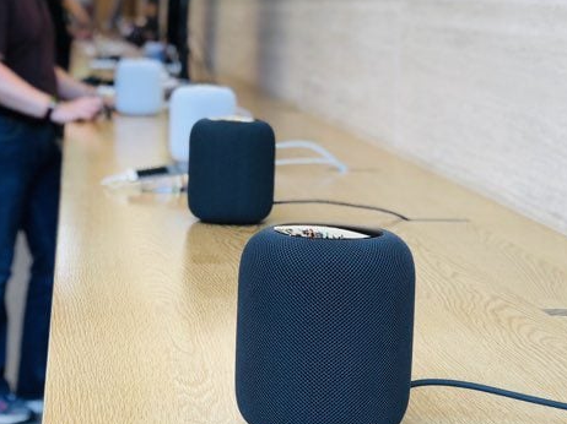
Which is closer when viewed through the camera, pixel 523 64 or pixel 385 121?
pixel 523 64

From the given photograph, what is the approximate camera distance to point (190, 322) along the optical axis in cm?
122

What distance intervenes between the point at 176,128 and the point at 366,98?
2.86 feet

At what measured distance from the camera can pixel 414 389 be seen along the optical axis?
1030mm

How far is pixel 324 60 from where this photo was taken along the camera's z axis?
12.3ft

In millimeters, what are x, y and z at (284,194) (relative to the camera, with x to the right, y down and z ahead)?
(1, -31, 2085)

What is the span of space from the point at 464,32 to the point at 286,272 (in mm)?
1567

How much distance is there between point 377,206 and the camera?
2025 millimetres

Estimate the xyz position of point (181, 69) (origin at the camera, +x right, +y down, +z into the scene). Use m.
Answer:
(-0.40, -0.56, 4.72)

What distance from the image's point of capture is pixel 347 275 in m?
0.85

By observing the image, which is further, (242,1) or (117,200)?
(242,1)

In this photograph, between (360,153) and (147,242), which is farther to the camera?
(360,153)

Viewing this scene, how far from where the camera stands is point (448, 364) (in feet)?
3.63

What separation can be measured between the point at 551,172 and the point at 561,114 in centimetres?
10

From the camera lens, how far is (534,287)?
147cm

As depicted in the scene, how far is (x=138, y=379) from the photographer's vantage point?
103 cm

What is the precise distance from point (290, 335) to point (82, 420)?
185 millimetres

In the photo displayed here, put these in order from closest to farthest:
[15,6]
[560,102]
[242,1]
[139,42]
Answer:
[560,102]
[15,6]
[242,1]
[139,42]

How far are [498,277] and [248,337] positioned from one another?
27.2 inches

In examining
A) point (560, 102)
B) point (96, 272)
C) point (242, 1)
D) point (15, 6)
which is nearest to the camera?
point (96, 272)

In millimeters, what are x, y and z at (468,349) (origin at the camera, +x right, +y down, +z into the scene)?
(179, 134, 1157)

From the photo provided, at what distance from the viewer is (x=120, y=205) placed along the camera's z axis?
1.93m

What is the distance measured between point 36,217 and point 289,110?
136cm
